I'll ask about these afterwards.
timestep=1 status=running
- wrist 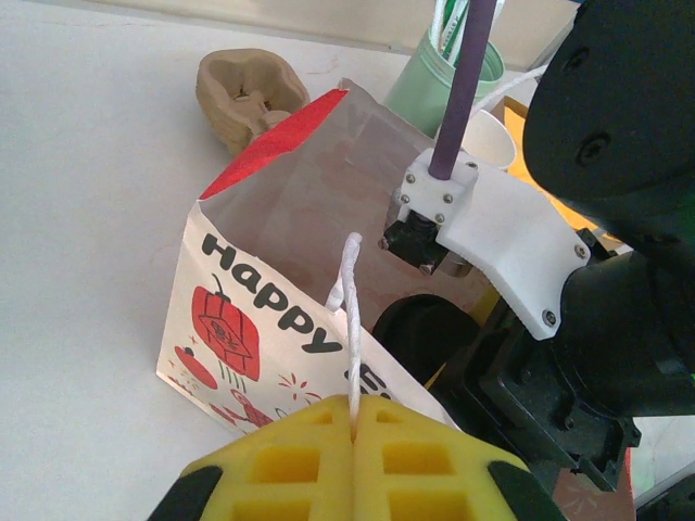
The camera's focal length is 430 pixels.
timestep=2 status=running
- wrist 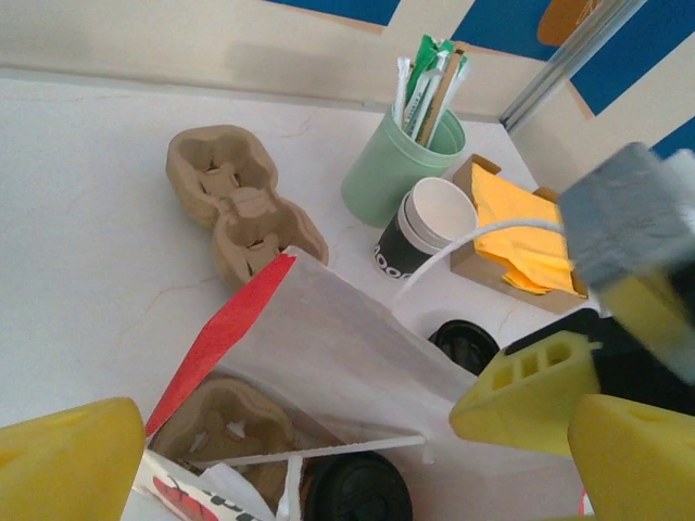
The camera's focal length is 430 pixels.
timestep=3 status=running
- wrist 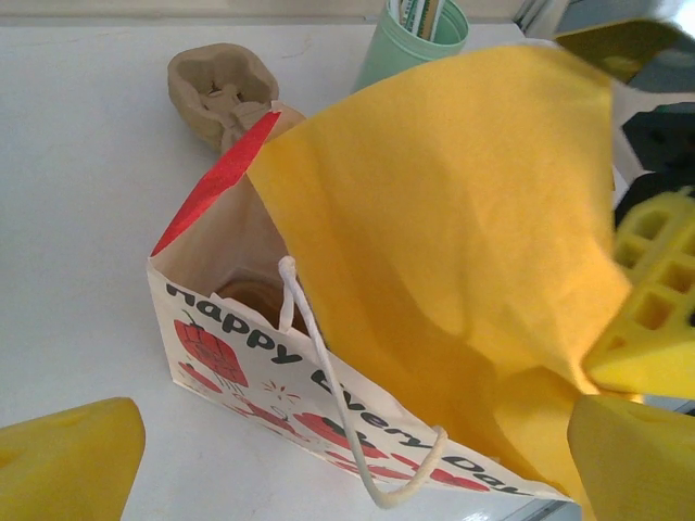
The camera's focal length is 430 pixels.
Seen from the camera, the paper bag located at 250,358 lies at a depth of 0.210 m.
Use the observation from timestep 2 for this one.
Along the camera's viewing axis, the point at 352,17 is 0.615 m out.
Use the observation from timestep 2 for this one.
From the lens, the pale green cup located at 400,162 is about 0.507 m away.
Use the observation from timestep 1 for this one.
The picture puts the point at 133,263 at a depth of 0.392 m.
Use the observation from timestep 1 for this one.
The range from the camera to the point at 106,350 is 0.352 m.
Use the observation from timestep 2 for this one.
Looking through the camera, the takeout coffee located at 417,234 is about 0.478 m away.
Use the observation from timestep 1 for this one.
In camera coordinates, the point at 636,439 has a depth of 0.159 m.
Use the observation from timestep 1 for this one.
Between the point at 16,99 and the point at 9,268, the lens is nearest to the point at 9,268.
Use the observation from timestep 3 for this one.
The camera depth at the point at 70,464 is 0.072 m.
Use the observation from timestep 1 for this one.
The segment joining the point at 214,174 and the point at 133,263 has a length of 0.134 m.
